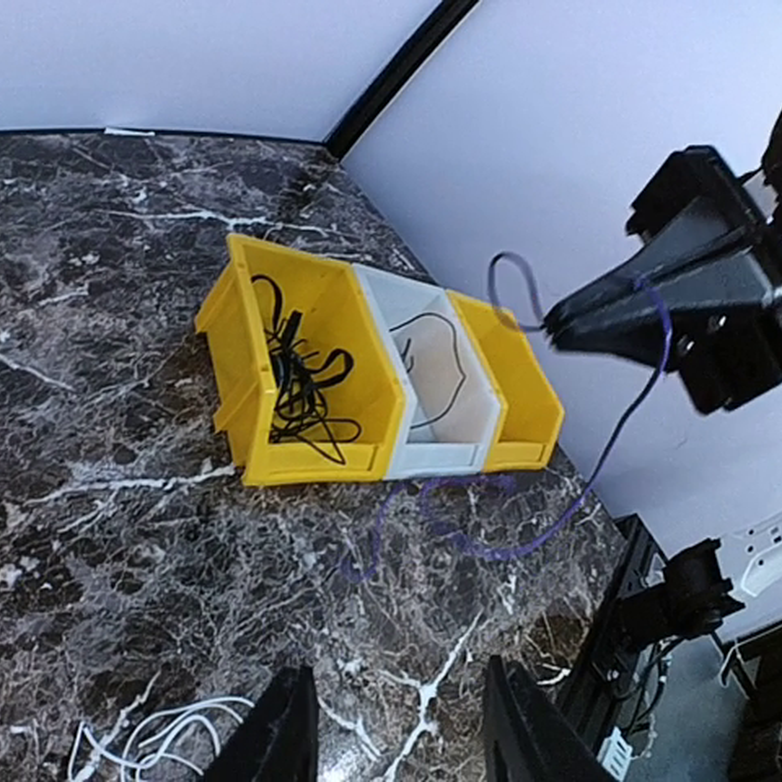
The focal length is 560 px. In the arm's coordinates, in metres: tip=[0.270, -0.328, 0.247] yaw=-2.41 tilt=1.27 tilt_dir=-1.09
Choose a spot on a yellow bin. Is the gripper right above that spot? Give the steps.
Yellow bin: at (321, 289)
Spot straight below the gripper: (119, 748)
Offset right in the image ≈ 0.058 m
Offset up in the image ≈ 0.359 m
Image right, in the arm's axes = (cos(yaw), sin(yaw)) = (cos(-2.41), sin(-2.41)) = (-0.744, -0.668)
Image up, in the arm's axes = (-sin(yaw), cos(yaw)) = (0.668, -0.744)
Move = offset right × image right + offset up × image up = 0.058 × (-0.744, -0.668) + 0.359 × (0.668, -0.744) = (0.197, -0.306) m
Goal = tip + move = (0.270, -0.328) + (0.197, -0.306) = (0.467, -0.634) m
Length of the move = √(0.197² + (-0.306)²) = 0.364 m
Lined up (within 0.02 m)? 0.364 ≥ 0.02, so no
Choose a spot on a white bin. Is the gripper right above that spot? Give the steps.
White bin: at (452, 419)
Spot straight below the gripper: (119, 748)
Offset right in the image ≈ 0.213 m
Offset up in the image ≈ 0.307 m
Image right, in the arm's axes = (cos(yaw), sin(yaw)) = (cos(-2.41), sin(-2.41)) = (-0.744, -0.668)
Image up, in the arm's axes = (-sin(yaw), cos(yaw)) = (0.668, -0.744)
Move = offset right × image right + offset up × image up = 0.213 × (-0.744, -0.668) + 0.307 × (0.668, -0.744) = (0.047, -0.371) m
Goal = tip + move = (0.270, -0.328) + (0.047, -0.371) = (0.317, -0.699) m
Length of the move = √(0.047² + (-0.371)²) = 0.374 m
Lined up (within 0.02 m)? 0.374 ≥ 0.02, so no
